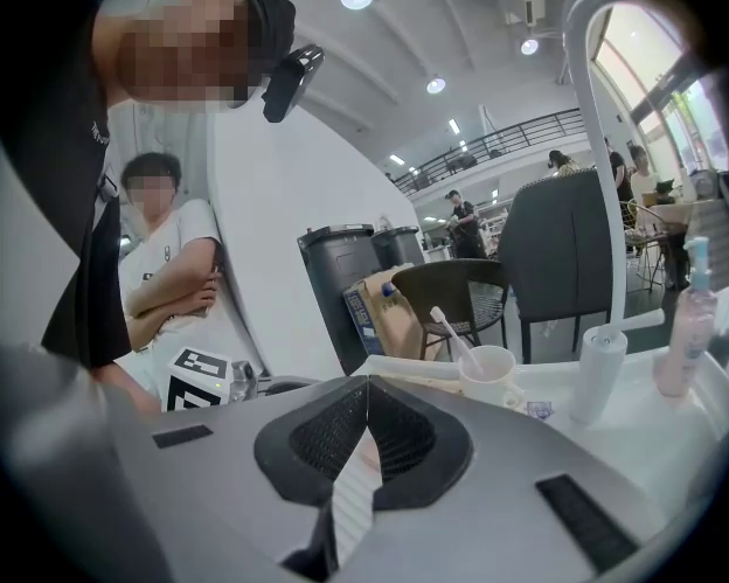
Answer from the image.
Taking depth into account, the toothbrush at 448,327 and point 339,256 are 82 centimeters apart.
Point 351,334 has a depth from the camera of 94 centimeters.
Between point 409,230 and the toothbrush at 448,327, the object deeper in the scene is point 409,230.
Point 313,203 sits 175 centimeters from the camera.
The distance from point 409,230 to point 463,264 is 125 centimeters.
